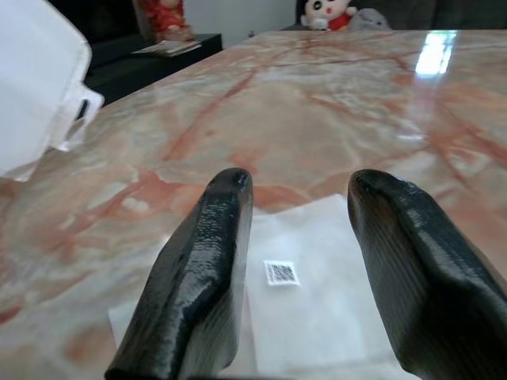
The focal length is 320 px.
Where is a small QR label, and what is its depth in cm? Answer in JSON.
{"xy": [280, 272], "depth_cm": 17.0}
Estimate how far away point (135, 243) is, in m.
0.201
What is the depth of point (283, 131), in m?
0.321
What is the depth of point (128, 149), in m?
0.312
